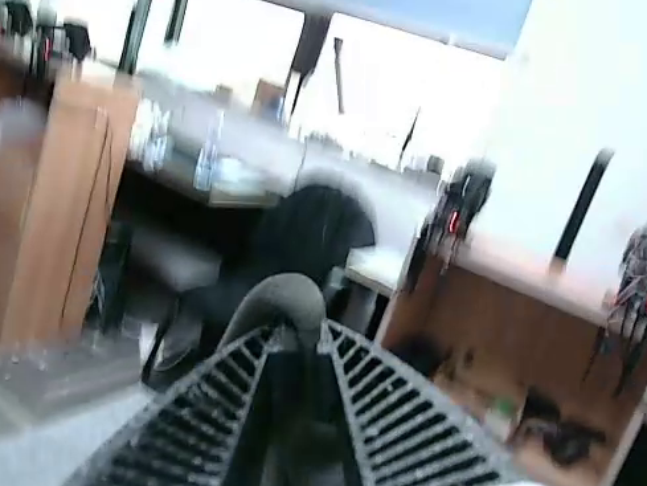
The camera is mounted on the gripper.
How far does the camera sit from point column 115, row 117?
about 184.4 centimeters
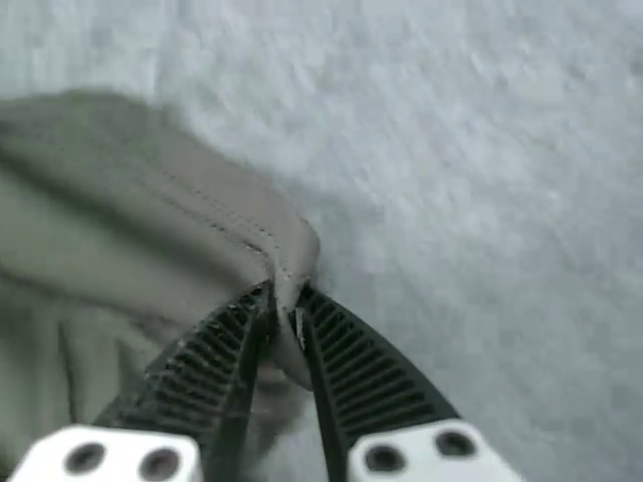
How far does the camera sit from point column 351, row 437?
about 8.4 centimeters
